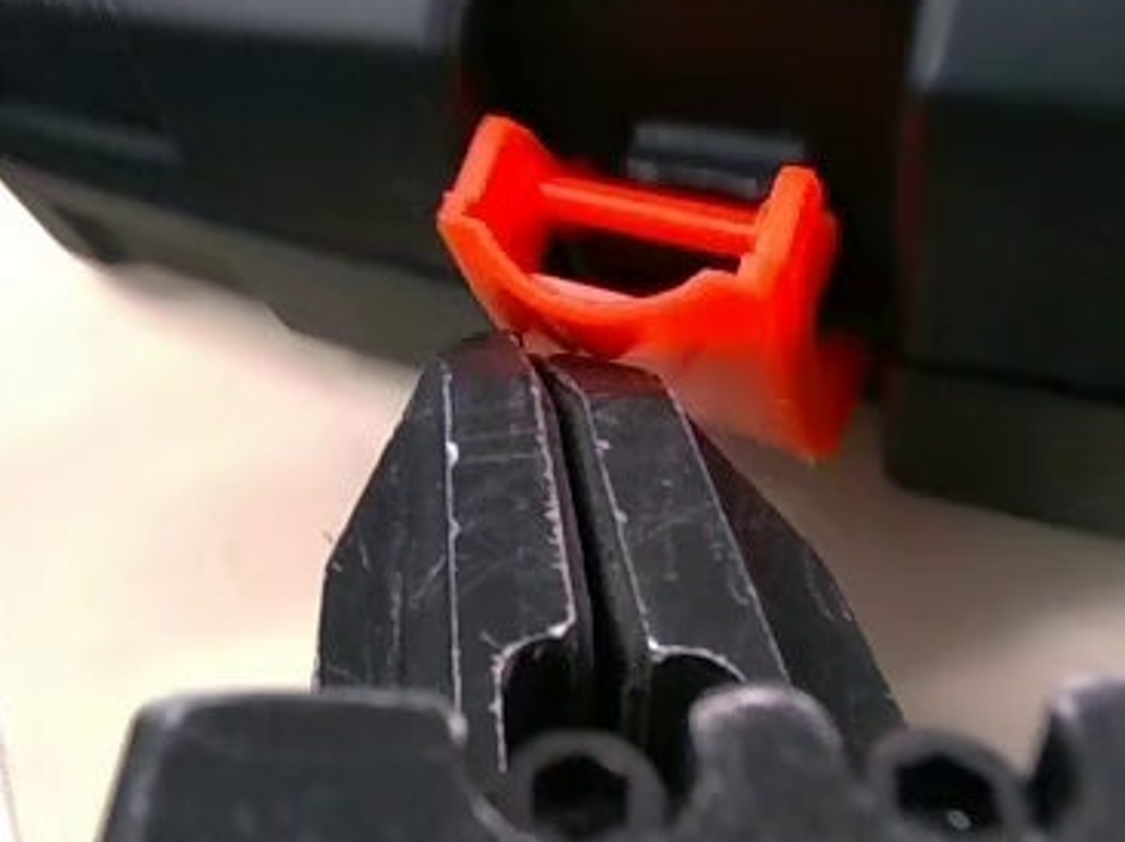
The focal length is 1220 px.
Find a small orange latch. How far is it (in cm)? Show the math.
Pixel: (730, 336)
Opposite edges: (452, 187), (817, 316)
Span in pixels = √((817 − 452)² + (316 − 187)²) = 387 px
Real span ≈ 2.9 cm
Depth = focal length × real span / span in pixels = 1220 × 2.9 / 387 = 9.1 cm
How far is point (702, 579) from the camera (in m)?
0.064
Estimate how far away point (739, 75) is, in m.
0.093
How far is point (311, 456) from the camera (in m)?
0.150
